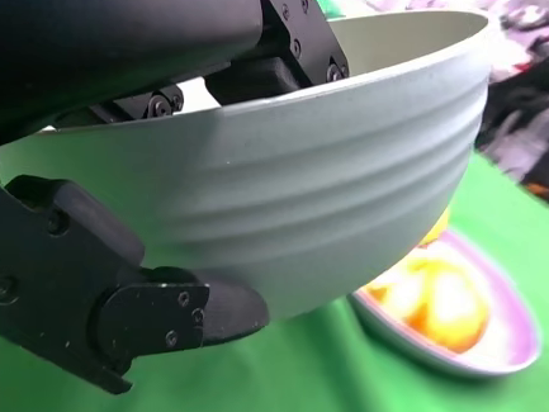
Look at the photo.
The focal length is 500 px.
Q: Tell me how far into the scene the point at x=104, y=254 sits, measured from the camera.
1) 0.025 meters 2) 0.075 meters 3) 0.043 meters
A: 2
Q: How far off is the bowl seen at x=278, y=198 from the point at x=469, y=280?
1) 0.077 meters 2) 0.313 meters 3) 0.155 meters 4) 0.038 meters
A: 2
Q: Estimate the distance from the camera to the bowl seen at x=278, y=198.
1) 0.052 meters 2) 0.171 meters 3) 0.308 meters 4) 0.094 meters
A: 4
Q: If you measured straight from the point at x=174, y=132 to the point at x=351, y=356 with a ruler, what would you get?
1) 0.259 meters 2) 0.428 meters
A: 1
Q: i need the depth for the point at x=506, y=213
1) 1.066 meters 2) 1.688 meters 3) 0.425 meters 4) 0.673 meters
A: 4
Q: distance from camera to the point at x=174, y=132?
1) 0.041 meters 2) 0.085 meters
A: 2
